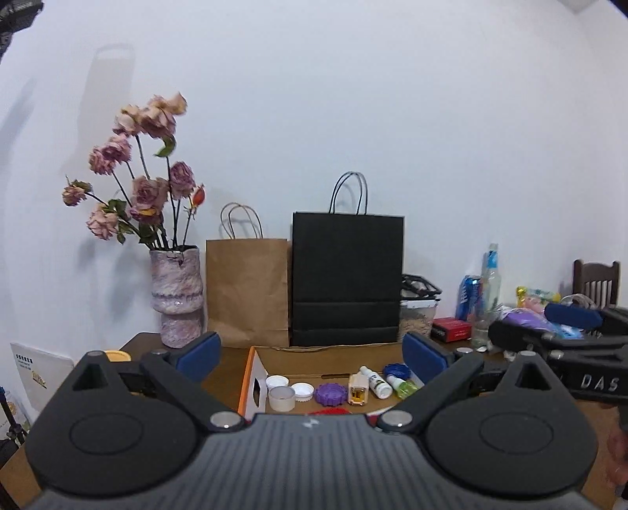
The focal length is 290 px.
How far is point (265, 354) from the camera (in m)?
0.534
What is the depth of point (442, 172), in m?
0.747
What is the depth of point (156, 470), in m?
0.038
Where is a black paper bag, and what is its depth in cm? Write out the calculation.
Pixel: (347, 278)
Opposite edges: (292, 258), (402, 260)
Size in pixels = √((402 − 292)² + (260 − 258)²) = 110 px
Real size ≈ 25.0 cm
Depth = focal length × real size / size in pixels = 290 × 25.0 / 110 = 65.9 cm
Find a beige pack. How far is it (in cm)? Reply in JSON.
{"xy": [357, 390], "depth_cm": 45.1}
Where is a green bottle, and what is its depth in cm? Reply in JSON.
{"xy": [402, 387], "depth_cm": 47.4}
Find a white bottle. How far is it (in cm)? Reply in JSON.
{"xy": [375, 381], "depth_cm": 49.0}
